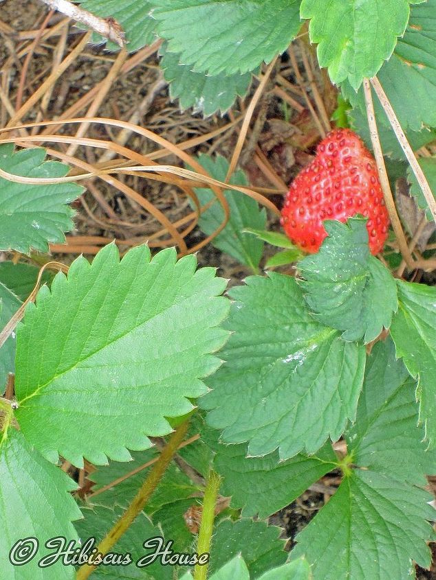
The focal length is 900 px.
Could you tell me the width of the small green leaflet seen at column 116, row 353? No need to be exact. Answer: 0.05 m
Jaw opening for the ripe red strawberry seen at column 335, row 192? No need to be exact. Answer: 0.03 m
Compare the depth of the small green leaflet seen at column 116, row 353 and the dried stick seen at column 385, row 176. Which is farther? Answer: the dried stick
